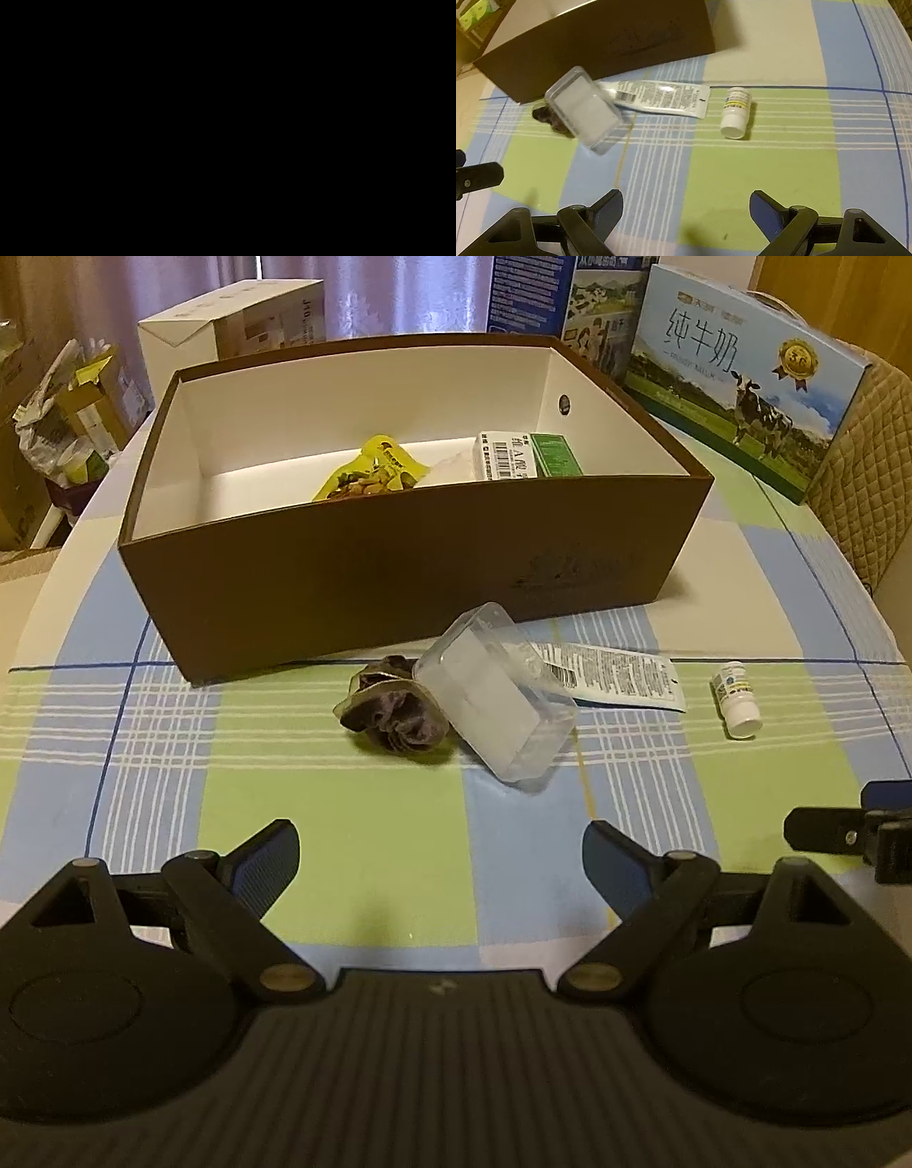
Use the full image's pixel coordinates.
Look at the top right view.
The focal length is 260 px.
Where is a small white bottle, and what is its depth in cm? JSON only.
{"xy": [737, 113], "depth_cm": 24.3}
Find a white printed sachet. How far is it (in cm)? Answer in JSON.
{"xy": [665, 97], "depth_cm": 29.6}
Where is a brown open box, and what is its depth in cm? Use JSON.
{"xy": [603, 38], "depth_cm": 28.0}
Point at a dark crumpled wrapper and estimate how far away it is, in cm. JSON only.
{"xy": [546, 114], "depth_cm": 28.1}
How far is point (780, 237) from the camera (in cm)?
7.3
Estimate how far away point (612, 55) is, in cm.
30.6
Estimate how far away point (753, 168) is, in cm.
23.7
